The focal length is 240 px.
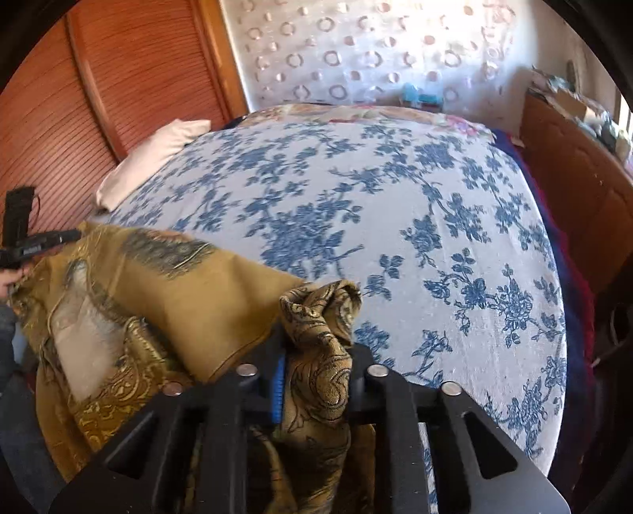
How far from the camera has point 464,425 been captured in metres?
0.05

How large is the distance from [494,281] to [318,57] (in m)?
2.11

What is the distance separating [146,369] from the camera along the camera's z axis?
0.11 m

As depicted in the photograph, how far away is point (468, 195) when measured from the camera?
0.598 ft

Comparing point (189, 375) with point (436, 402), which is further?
point (189, 375)

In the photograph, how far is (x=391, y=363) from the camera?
11.4cm

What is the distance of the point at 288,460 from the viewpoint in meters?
0.07

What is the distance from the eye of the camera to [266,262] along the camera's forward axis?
0.571 ft

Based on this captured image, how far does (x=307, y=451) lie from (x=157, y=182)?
0.39 m

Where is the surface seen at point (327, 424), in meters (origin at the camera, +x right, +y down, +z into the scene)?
(0.006, 0.057, 0.071)

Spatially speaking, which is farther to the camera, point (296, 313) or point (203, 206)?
point (203, 206)

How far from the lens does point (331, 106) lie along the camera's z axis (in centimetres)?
117.4

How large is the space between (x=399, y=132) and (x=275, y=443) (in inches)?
13.45

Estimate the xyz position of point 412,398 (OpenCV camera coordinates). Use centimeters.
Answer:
(3.1, 4.2, 6.2)

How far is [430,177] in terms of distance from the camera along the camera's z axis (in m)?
0.21

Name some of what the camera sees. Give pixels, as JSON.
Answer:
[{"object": "wooden wardrobe", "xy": [99, 79]}]

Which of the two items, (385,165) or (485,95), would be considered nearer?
(385,165)

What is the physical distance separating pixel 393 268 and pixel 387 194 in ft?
0.26
